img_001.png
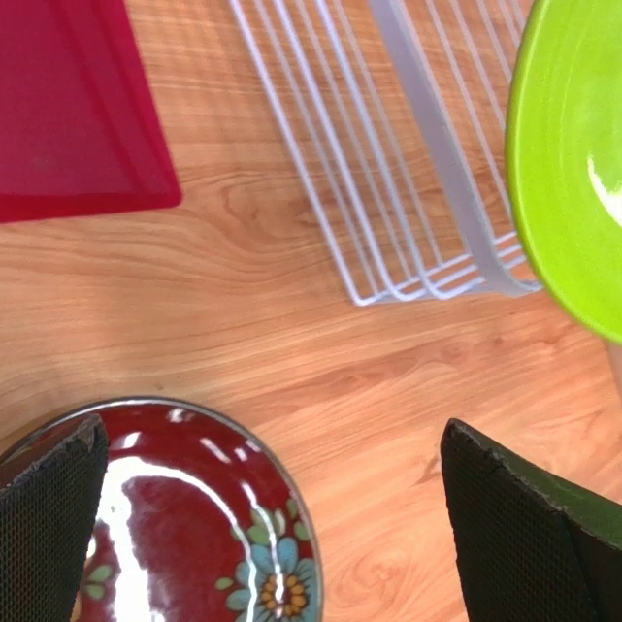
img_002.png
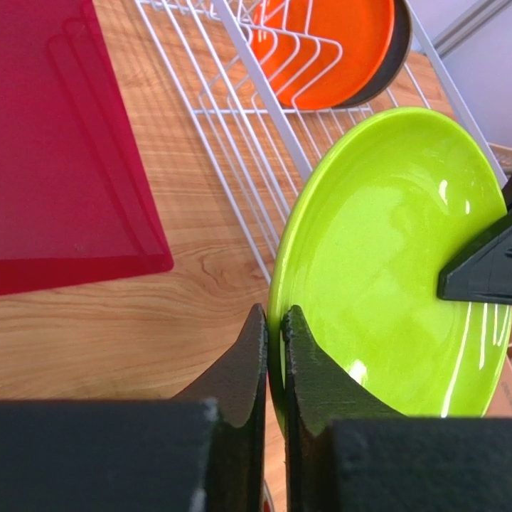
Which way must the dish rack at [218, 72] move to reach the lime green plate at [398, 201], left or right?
right

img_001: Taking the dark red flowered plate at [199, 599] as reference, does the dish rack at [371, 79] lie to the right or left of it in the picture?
right

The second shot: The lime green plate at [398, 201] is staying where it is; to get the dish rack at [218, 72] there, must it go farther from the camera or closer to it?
closer

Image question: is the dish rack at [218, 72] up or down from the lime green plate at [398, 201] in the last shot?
up

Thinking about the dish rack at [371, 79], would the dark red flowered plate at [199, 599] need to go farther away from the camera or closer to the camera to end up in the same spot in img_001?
farther

